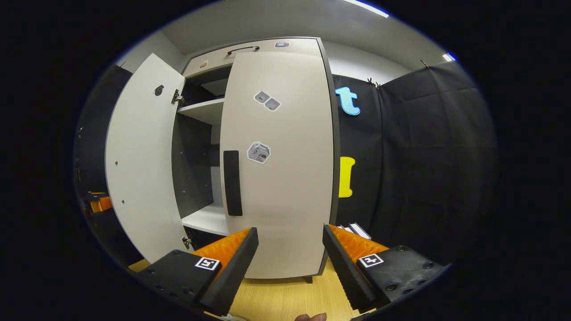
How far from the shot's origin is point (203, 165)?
581mm

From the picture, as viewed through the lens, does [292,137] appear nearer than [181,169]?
Yes

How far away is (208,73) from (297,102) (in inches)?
14.47

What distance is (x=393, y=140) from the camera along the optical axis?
821 mm

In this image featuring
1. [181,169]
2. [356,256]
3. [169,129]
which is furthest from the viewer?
[181,169]

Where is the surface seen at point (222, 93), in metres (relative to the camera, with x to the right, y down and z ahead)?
(-0.314, -0.394, 0.575)

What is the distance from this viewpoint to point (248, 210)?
0.308m

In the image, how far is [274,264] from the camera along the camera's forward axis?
0.321 m

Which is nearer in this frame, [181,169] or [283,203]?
[283,203]

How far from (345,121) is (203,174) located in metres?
0.965

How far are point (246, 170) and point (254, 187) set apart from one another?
0.046 m

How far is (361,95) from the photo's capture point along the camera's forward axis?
3.032 ft

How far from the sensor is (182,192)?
415mm

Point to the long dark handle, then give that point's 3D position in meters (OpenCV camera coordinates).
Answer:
[232, 183], at (-0.111, 0.044, 0.274)

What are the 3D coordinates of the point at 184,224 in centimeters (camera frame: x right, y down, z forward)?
(-37.0, 25.0, 37.4)

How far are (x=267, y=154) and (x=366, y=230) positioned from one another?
46.38 inches

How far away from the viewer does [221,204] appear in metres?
0.626

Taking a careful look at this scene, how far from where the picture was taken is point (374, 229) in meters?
0.900
